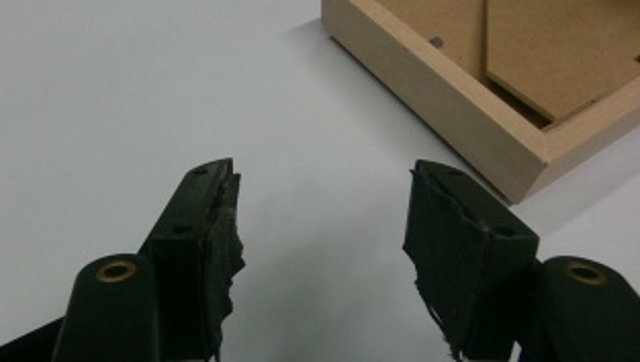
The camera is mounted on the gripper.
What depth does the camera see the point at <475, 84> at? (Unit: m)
0.159
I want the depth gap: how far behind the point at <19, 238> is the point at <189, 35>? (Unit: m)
0.066
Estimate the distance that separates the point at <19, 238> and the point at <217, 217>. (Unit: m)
0.117
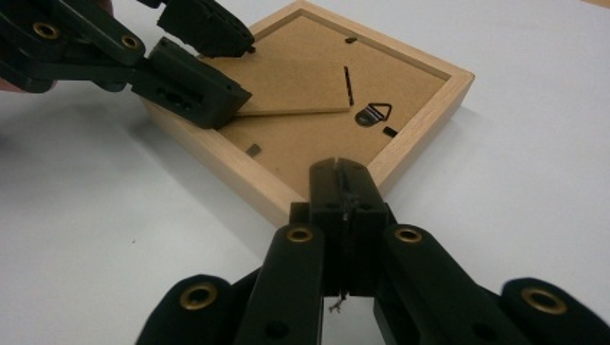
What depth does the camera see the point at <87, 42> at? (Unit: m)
0.095
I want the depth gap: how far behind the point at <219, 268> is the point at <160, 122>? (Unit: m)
0.026
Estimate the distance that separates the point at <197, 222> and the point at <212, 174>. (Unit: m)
0.027
